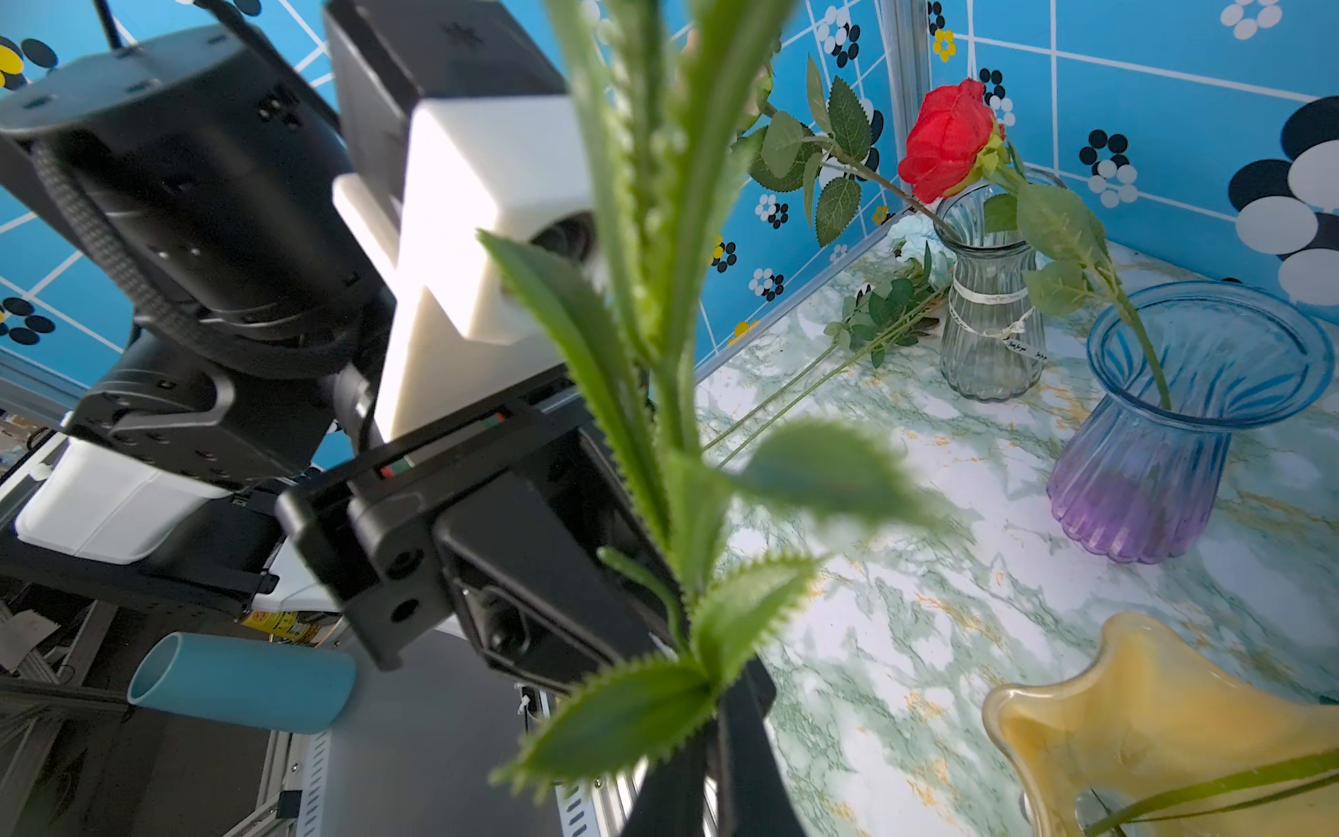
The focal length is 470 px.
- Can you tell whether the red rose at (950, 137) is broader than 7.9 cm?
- No
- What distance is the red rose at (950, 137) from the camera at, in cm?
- It's roughly 33 cm from the lens.
